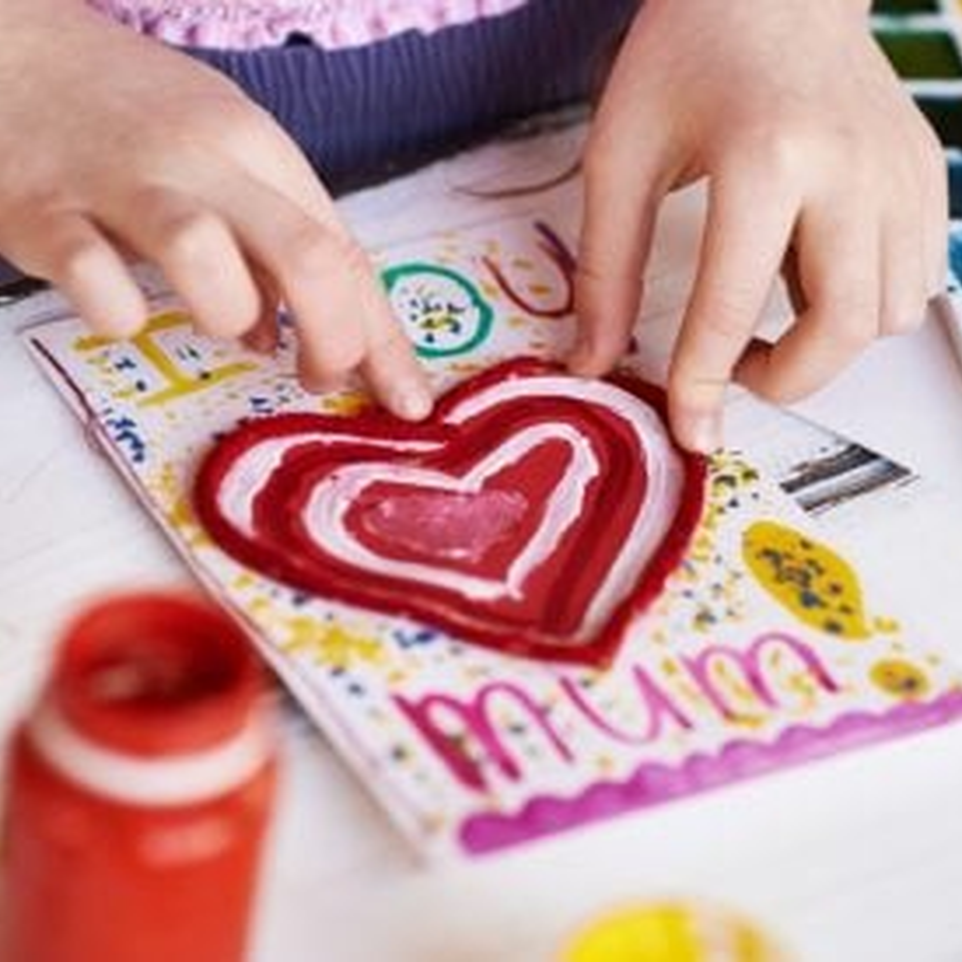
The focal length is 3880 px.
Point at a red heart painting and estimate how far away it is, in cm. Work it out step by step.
Location: (470, 508)
Opposite edges: (194, 501), (697, 515)
Apparent span = √((697 − 194)² + (515 − 501)²) = 503 px
Real span ≈ 8.3 cm
Distance = focal length × real span / apparent span = 3880 × 8.3 / 503 = 64.0 cm
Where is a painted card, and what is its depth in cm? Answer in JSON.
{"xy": [474, 704], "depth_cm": 60.5}
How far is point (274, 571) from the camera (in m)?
0.623
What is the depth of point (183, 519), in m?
0.634
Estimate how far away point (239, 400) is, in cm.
66.1
